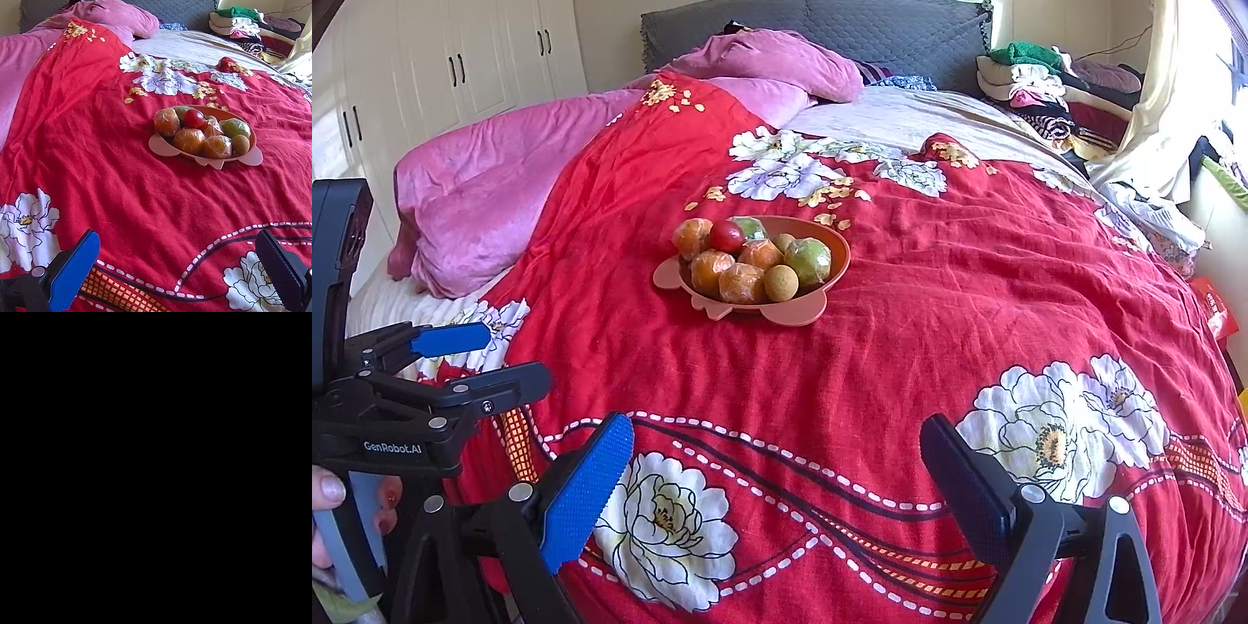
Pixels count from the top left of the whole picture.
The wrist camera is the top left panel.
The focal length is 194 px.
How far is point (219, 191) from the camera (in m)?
0.228
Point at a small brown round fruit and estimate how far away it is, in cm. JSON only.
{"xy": [240, 144], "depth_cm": 25.0}
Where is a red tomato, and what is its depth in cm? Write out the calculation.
Position in the image: (194, 118)
Edge pixels: (183, 116), (205, 120)
Apparent size = √((205 - 183)² + (120 - 116)²) = 22 px
Physical size ≈ 3.1 cm
Depth = focal length × physical size / apparent size = 194 × 3.1 / 22 = 27.3 cm
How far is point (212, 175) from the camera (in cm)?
24.3
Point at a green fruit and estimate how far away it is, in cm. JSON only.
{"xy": [236, 128], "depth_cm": 26.7}
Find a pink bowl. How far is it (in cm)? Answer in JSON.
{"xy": [159, 142], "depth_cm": 25.4}
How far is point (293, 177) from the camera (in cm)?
24.8
